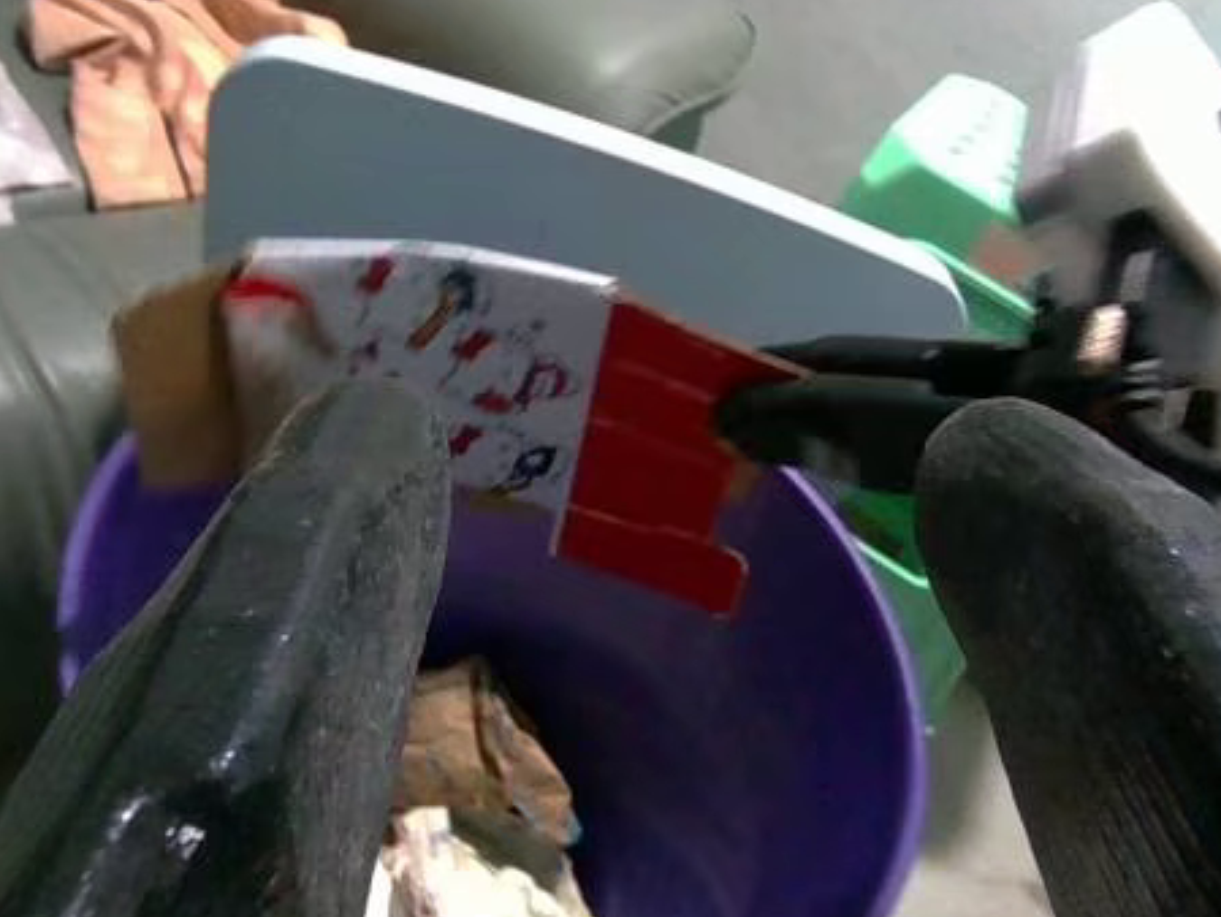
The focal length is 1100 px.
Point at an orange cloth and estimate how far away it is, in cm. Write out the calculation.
Pixel: (145, 25)
Opposite edges: (72, 108), (299, 11)
Size in the image = √((299 - 72)² + (108 - 11)²) = 247 px
Actual size ≈ 18.7 cm
Depth = focal length × actual size / size in the image = 1100 × 18.7 / 247 = 83.3 cm
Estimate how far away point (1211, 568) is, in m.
0.067
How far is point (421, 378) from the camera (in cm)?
31.8
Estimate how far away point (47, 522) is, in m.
0.564
